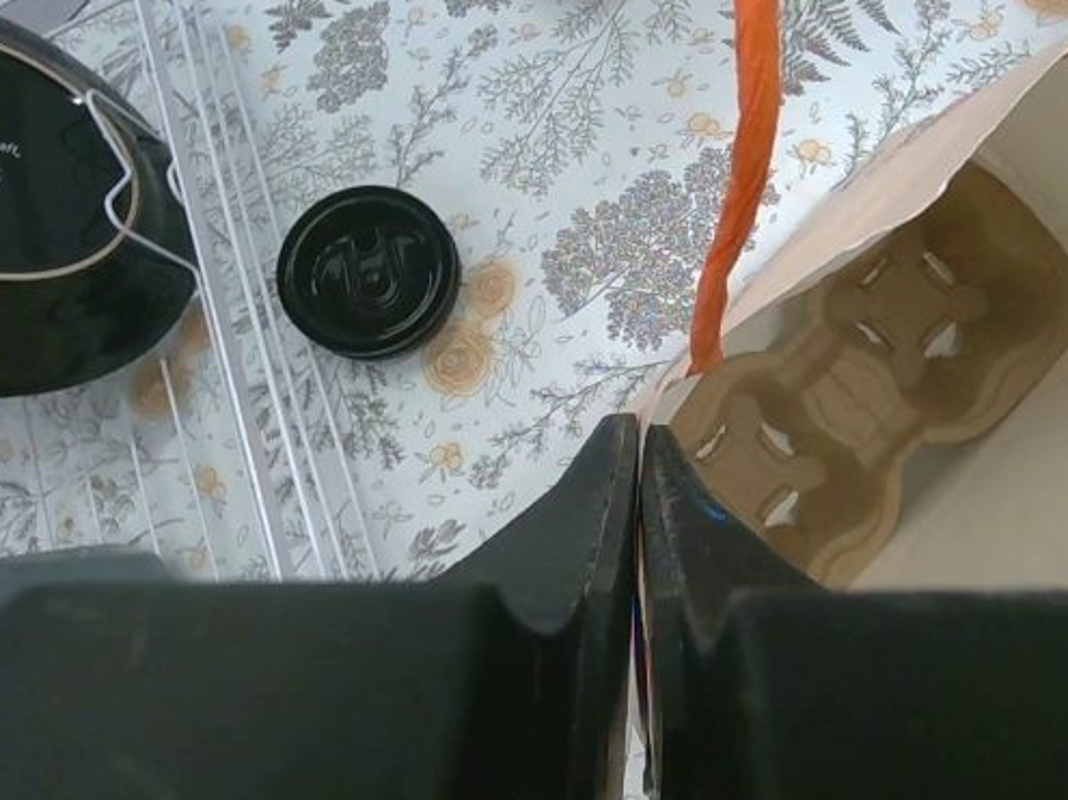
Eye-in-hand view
Prompt: Someone behind the camera has a finger on the black lid at (367,259). Should I tell them to slide it right or left to reach the brown pulp cup carrier at (918,346)?
Response: right

Prompt: Which would a vertical shutter slit moving right-to-left across the frame expose first, the brown pulp cup carrier at (918,346) or the black lid at (367,259)?
Response: the brown pulp cup carrier

